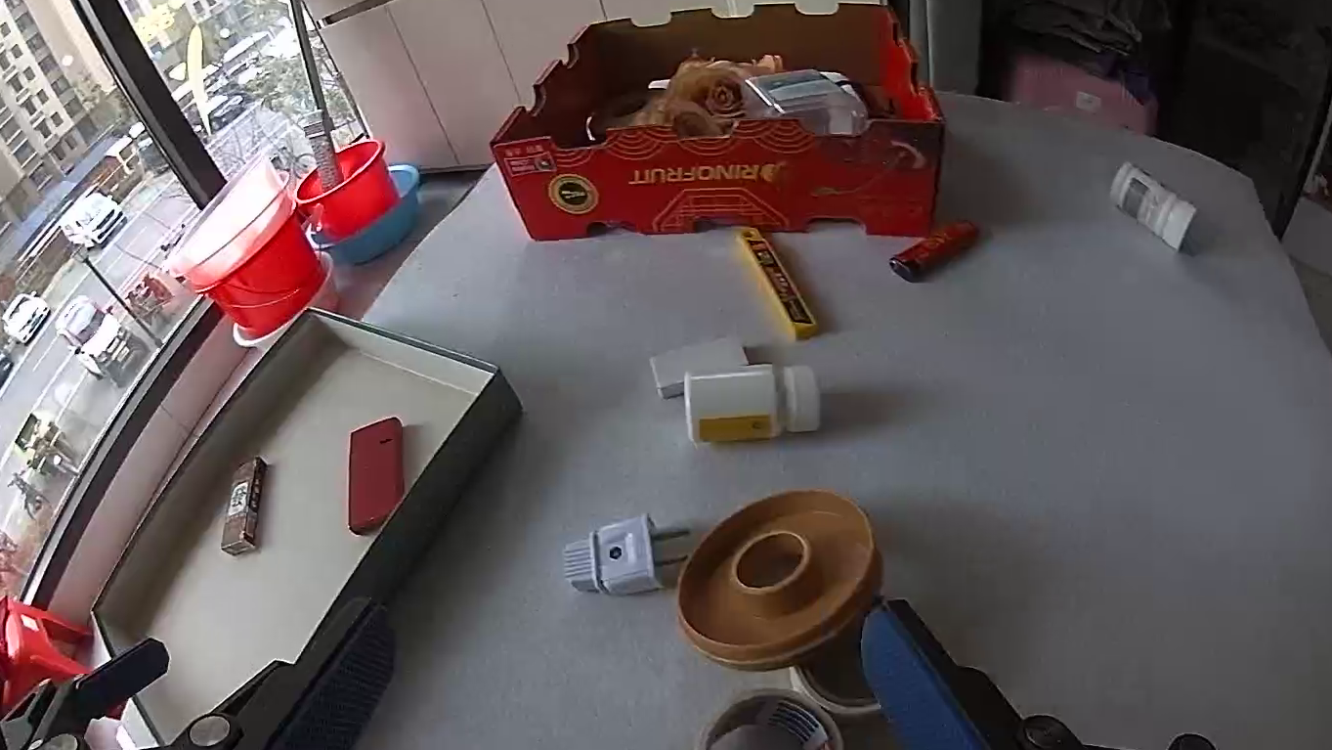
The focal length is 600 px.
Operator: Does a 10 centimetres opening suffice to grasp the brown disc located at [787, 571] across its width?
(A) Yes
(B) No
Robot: A
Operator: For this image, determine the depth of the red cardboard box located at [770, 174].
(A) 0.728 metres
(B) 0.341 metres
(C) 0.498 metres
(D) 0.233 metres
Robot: B
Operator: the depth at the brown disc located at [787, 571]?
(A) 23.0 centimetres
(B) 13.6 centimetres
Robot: A
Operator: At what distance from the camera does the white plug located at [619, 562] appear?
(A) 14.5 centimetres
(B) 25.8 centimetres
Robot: B
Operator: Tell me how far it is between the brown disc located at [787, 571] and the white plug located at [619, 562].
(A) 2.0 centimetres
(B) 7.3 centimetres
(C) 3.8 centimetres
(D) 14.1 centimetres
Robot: B
